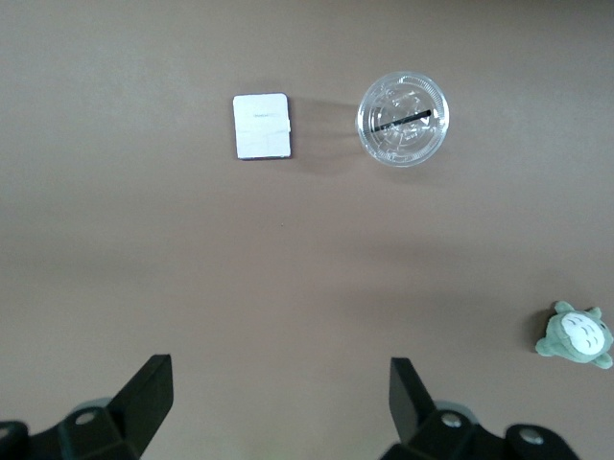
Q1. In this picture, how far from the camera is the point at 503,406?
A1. 63.5 cm

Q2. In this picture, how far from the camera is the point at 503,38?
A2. 51.1 cm

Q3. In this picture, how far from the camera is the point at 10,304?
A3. 57.2 cm

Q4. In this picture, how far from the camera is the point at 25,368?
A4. 59.5 cm

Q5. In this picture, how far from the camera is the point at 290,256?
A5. 56.8 cm

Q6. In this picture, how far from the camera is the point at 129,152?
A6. 52.9 cm

